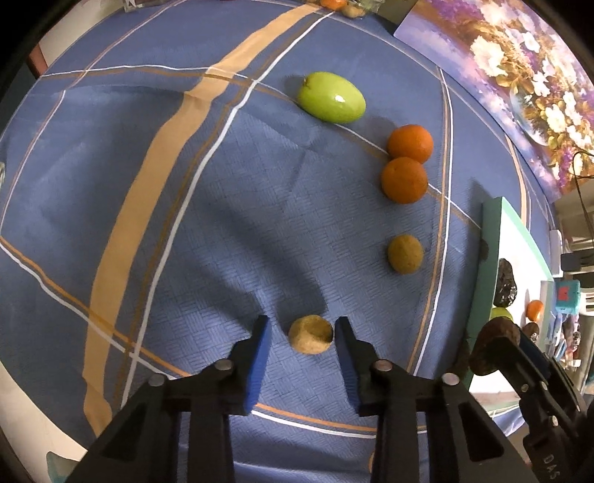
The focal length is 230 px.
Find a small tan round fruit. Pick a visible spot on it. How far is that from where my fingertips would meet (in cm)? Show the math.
Where the fingertips would meet: pixel (299, 320), depth ~ 13.1 cm
Small tan round fruit: pixel (311, 333), depth ~ 11.5 cm
Forward = object depth - fingertip depth = 11.5 - 13.1 = -1.6 cm
Right of the fingertips ~ 0.6 cm
Down from the fingertips ~ 0.3 cm
Total distance = sqrt(forward**2 + right**2 + down**2) = sqrt((-1.6)**2 + 0.6**2 + 0.3**2) = 1.7 cm
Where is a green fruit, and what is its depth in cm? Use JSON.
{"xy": [331, 97], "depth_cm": 12.3}
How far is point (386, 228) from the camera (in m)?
0.153
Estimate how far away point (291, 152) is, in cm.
14.0
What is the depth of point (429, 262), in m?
0.162
